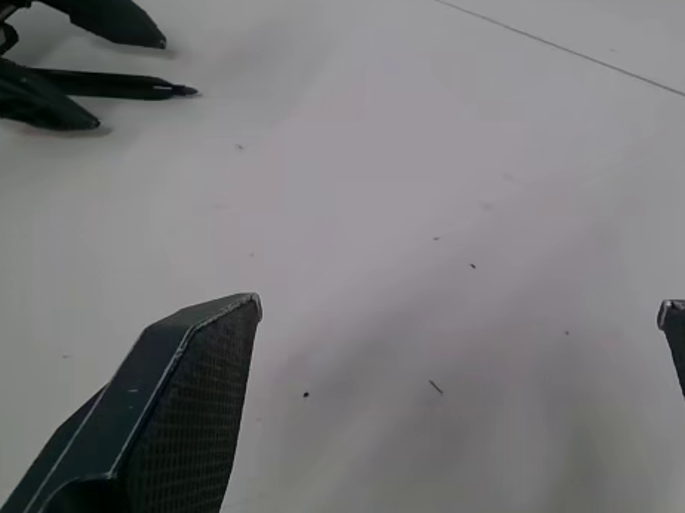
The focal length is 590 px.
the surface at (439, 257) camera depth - 19 centimeters.
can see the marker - 1.
